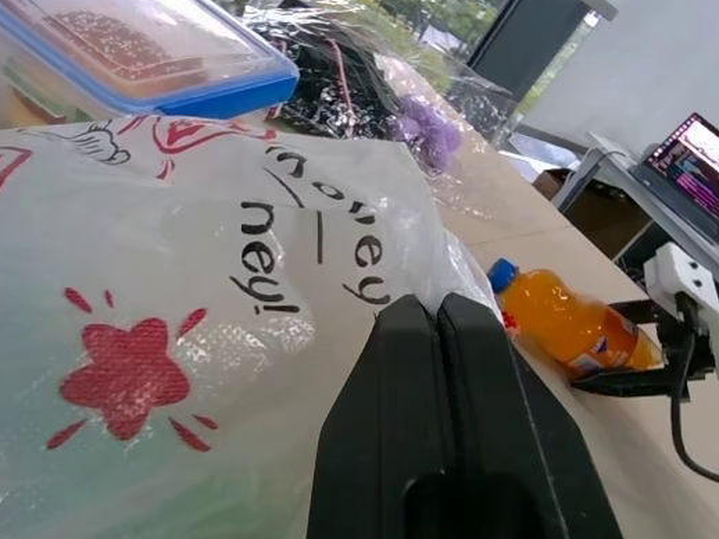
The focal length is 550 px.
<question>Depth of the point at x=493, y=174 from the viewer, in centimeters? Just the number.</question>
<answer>66.1</answer>
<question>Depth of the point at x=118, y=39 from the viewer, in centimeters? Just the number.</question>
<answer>30.2</answer>
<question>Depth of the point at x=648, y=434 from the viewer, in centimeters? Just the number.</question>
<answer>42.1</answer>
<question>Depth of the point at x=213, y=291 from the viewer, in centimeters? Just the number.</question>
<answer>11.4</answer>
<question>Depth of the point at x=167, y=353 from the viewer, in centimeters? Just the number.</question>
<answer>10.7</answer>
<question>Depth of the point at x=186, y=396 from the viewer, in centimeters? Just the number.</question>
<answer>10.5</answer>
